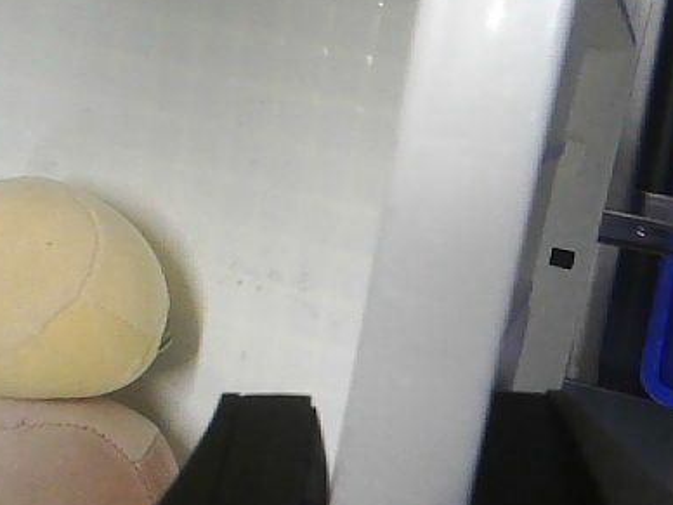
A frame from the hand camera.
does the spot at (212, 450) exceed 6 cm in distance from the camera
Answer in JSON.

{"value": true}

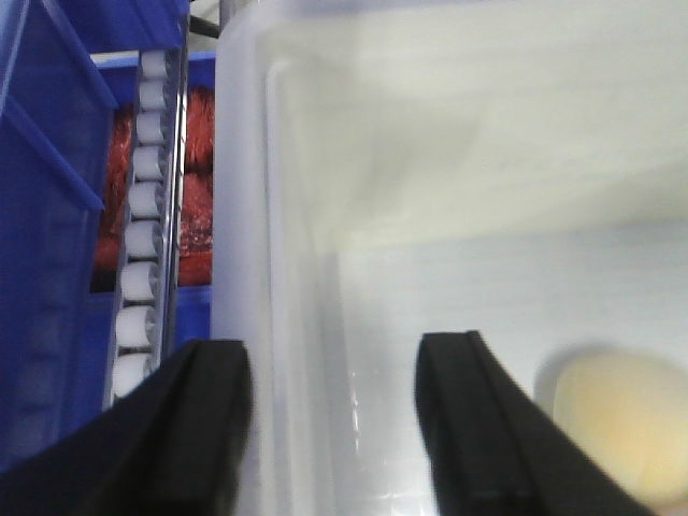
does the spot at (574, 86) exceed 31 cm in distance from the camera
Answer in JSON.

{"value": false}

